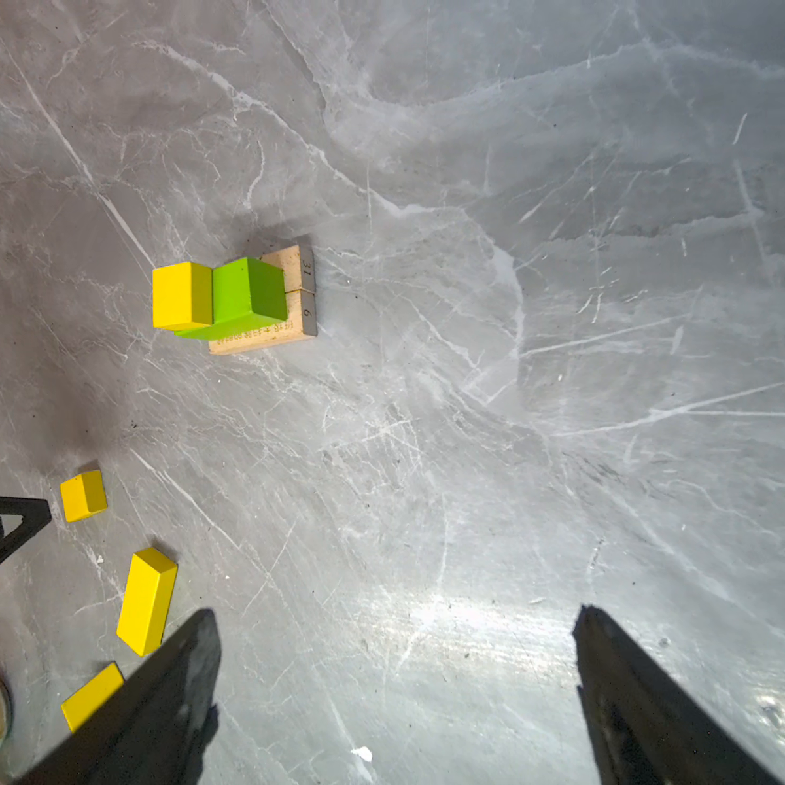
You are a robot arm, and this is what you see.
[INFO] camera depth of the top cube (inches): 9
